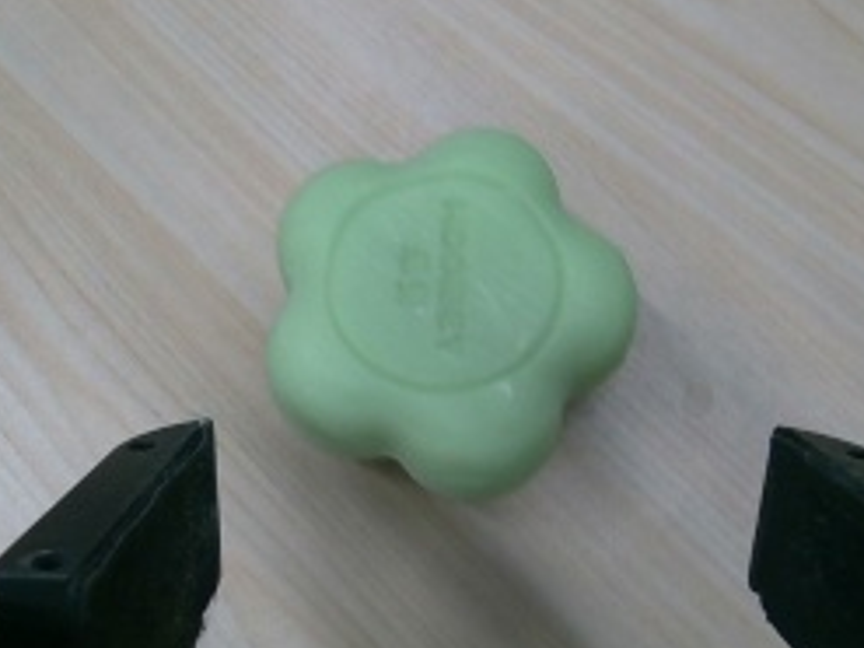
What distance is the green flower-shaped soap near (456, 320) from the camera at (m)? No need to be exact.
0.12 m
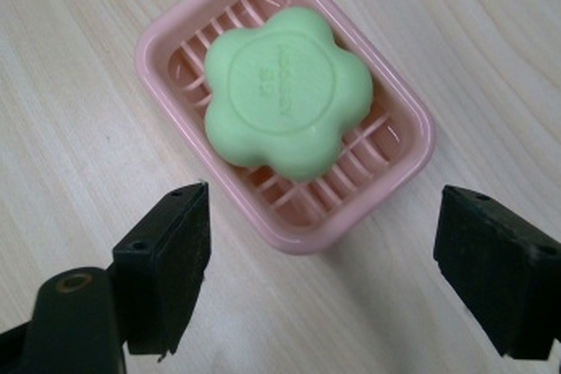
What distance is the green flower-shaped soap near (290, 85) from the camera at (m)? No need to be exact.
0.12 m
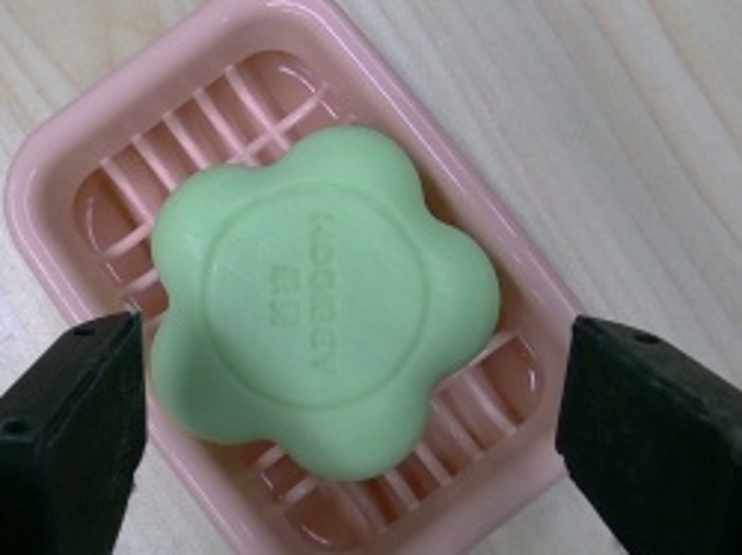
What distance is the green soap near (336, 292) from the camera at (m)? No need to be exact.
0.11 m
